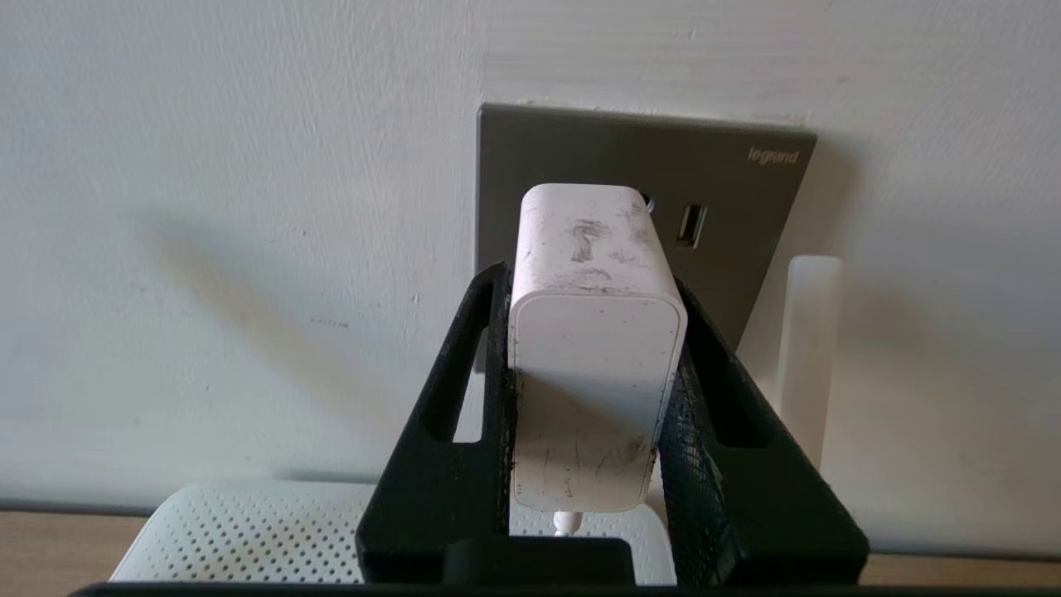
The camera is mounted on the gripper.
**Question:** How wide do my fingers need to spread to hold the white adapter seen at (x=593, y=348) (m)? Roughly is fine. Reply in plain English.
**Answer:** In reality, the white adapter seen at (x=593, y=348) is 0.03 m wide.

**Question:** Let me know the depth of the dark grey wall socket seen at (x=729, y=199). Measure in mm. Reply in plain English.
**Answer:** The z-distance from the camera to the dark grey wall socket seen at (x=729, y=199) is 152 mm.

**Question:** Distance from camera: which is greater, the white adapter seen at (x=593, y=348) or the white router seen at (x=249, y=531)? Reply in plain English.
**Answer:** Of the white adapter seen at (x=593, y=348) and the white router seen at (x=249, y=531), the more remote from the camera is the white router.

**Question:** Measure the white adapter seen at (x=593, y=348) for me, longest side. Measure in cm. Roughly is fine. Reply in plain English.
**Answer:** The object referred to as the white adapter seen at (x=593, y=348) is roughly 7 cm long.

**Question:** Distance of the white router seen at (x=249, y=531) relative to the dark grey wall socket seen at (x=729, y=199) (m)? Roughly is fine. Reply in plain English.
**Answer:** From the dark grey wall socket seen at (x=729, y=199) to the white router seen at (x=249, y=531) it is 0.21 m.

